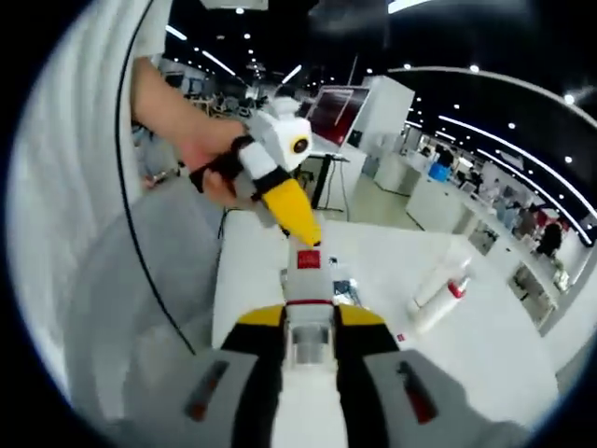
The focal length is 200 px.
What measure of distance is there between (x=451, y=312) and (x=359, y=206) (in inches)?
92.23

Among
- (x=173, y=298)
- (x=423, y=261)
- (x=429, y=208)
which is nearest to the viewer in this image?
(x=173, y=298)

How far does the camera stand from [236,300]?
28.8cm

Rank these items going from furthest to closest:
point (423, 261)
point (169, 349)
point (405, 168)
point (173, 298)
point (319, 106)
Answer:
point (405, 168) → point (319, 106) → point (423, 261) → point (173, 298) → point (169, 349)

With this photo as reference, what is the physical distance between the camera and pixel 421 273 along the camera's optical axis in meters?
0.48

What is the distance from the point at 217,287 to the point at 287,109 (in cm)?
29.6

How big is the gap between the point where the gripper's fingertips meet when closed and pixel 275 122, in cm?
17.4

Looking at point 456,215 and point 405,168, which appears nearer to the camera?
point 456,215

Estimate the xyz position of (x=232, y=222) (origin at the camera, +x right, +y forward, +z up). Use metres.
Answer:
(-0.192, 0.457, -0.010)

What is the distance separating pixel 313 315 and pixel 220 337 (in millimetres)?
221

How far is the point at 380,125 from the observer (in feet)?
13.08

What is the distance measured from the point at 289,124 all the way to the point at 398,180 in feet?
12.75

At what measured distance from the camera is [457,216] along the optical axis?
2192mm

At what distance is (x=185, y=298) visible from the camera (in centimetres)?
25.3

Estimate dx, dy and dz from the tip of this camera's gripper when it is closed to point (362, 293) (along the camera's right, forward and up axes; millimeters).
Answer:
(97, 247, -100)

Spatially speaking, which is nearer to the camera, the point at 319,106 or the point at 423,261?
the point at 423,261

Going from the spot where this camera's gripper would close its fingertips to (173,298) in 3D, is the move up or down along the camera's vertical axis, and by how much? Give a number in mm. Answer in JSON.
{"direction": "down", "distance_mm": 74}

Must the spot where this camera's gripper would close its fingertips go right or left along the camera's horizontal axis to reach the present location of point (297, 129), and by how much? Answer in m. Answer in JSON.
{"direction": "left", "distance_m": 0.026}

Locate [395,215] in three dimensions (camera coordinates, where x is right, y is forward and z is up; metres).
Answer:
(1.286, 2.781, 0.053)

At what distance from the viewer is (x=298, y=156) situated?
0.23 meters

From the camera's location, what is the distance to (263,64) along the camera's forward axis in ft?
13.50

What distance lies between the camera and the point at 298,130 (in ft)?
0.67

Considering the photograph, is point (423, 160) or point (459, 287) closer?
point (459, 287)

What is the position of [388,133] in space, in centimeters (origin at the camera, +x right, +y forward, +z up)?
(170.4, 374.4, 185.1)

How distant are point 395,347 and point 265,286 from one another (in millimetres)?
303

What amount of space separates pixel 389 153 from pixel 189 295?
3986mm

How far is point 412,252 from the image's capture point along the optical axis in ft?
1.86
